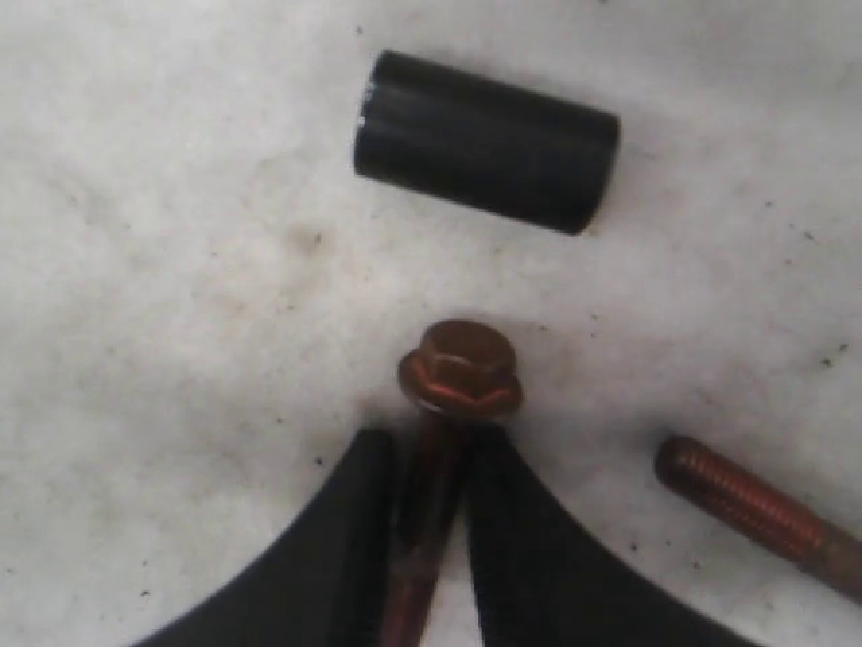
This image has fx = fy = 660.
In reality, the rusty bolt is 1.9 centimeters wide.
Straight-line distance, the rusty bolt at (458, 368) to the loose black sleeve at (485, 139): 3.5 centimeters.
